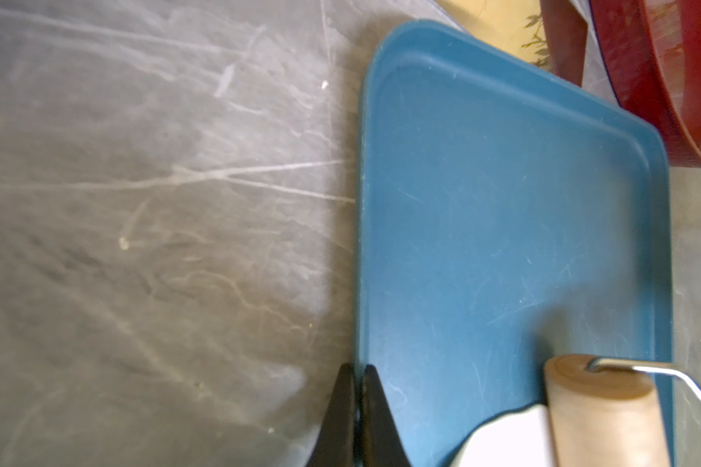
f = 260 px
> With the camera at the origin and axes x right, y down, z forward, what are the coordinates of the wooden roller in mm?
(109, 75, 114)
